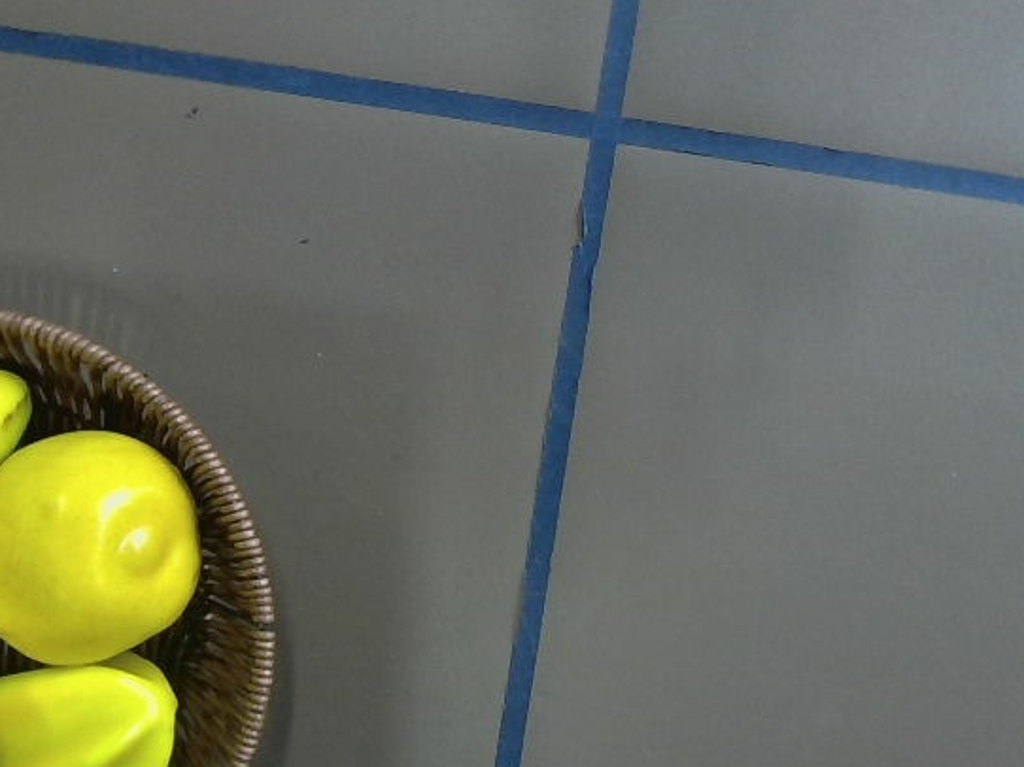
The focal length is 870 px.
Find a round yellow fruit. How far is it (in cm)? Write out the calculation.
Location: (80, 546)
Opposite edges: (65, 435), (98, 661)
Apparent size = sqrt((98 - 65)^2 + (661 - 435)^2) = 228 px
Physical size: about 7.6 cm
Distance from the camera = focal length * physical size / apparent size = 870 * 7.6 / 228 = 29.0 cm
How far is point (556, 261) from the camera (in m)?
0.344
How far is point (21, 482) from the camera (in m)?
0.278
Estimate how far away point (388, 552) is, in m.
0.353
